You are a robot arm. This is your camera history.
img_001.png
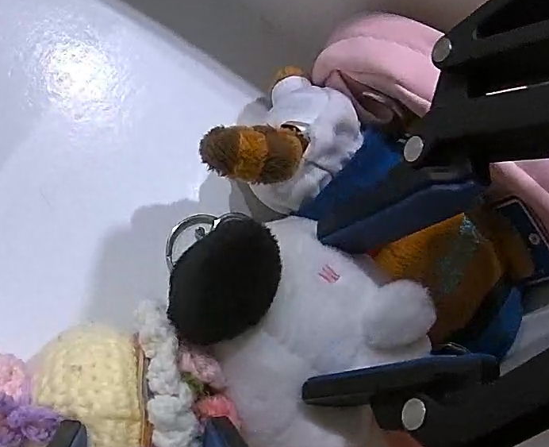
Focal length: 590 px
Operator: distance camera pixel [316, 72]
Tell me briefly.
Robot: Depth: 19.9 centimetres.
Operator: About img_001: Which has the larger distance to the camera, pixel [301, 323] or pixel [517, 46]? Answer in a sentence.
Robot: I think pixel [301, 323].
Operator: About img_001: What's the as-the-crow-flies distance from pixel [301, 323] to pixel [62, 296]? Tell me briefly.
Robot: 9.1 centimetres
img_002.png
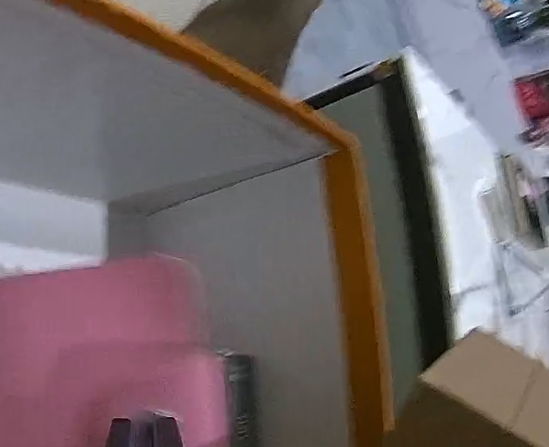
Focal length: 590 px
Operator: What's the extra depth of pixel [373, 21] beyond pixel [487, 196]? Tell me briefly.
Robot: Around 106.1 centimetres deeper.
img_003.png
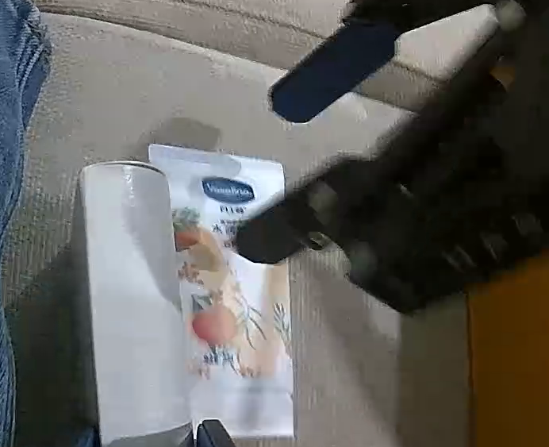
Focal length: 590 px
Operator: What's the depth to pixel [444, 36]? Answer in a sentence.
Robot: That's 34.7 centimetres.
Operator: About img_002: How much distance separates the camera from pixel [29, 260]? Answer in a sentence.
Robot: I'd estimate 20.4 centimetres.
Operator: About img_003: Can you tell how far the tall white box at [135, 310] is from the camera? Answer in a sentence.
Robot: It's about 14.4 centimetres away.
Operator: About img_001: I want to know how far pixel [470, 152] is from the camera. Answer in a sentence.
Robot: I'd estimate 12.9 centimetres.
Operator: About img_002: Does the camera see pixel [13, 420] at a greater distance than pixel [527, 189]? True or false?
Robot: False.
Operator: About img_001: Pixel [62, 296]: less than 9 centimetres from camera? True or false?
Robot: False.
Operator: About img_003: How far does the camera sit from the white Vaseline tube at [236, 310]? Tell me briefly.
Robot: Estimated at 22.1 centimetres.
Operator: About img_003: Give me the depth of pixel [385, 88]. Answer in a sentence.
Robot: It's about 30.9 centimetres away.
